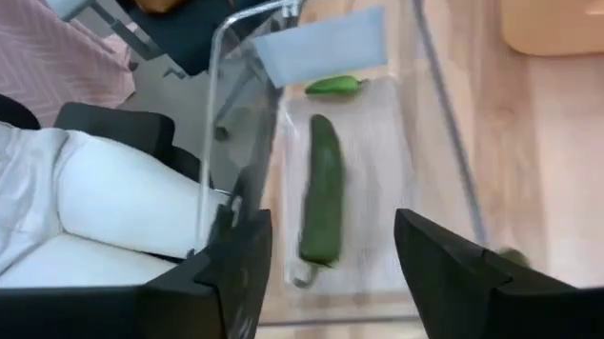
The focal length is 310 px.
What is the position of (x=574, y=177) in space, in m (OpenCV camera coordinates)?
(0.204, 0.006, 0.226)

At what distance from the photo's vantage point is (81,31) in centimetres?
135.3

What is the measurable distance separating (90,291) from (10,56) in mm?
1663

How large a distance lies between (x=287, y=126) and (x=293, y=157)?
0.124ft

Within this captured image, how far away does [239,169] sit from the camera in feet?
0.955

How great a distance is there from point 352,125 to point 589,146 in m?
0.186

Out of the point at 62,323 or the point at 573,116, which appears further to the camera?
the point at 573,116

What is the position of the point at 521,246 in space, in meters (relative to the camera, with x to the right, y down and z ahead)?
(0.160, 0.056, 0.221)

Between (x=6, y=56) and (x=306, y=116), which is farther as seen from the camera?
(x=6, y=56)

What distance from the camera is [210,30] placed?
88.8 cm

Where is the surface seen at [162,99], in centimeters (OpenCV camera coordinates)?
(-70.0, -35.1, 155.9)

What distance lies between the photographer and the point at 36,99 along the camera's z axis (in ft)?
4.264

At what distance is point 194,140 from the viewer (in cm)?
138.0

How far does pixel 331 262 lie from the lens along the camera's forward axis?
0.230 metres

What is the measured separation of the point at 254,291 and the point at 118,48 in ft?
6.222

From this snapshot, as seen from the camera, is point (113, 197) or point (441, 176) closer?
point (441, 176)

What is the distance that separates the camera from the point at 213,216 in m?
0.259

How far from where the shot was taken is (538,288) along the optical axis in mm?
57

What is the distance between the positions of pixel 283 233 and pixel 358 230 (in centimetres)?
6.8

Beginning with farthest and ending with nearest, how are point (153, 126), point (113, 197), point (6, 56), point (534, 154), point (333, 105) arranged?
1. point (6, 56)
2. point (153, 126)
3. point (113, 197)
4. point (333, 105)
5. point (534, 154)

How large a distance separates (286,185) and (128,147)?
47.5 cm

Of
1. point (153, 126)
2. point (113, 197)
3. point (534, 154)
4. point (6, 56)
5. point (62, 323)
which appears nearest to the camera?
point (62, 323)

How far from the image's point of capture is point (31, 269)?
518 millimetres
